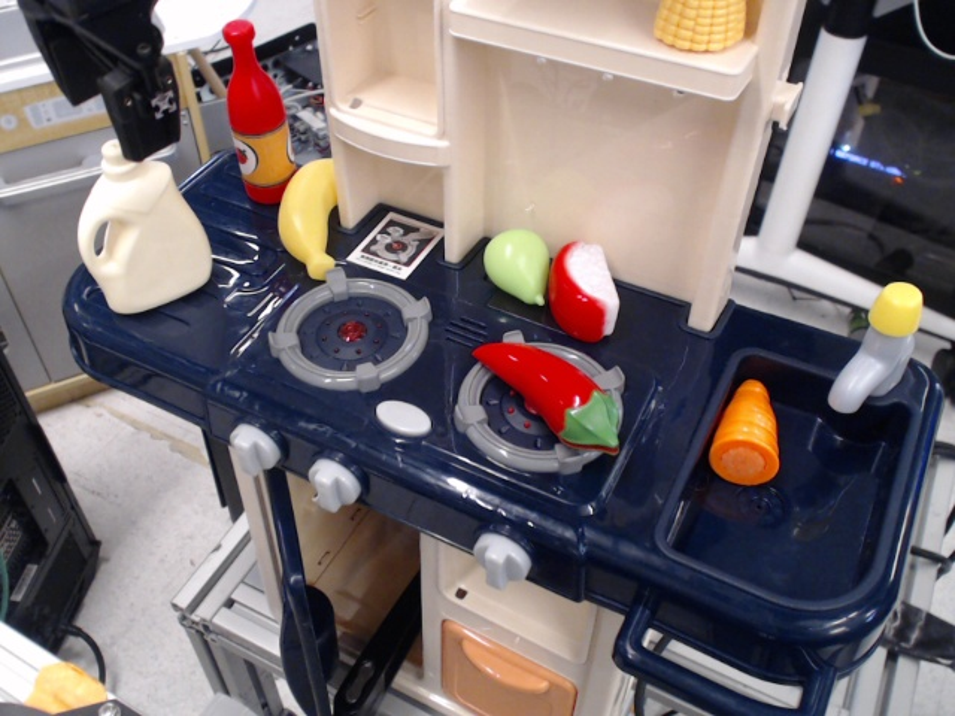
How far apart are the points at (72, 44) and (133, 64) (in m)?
0.081
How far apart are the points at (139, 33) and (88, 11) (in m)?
0.021
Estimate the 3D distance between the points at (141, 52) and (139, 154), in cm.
5.8
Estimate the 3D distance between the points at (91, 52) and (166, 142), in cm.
4.9
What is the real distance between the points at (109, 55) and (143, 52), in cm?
3.3
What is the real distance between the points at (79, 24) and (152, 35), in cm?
3.0
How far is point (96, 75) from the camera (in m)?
0.441
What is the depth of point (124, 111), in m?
0.386
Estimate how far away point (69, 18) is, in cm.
37.4
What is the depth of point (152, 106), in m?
0.382
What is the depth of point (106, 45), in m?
0.369
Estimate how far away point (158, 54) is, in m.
0.368
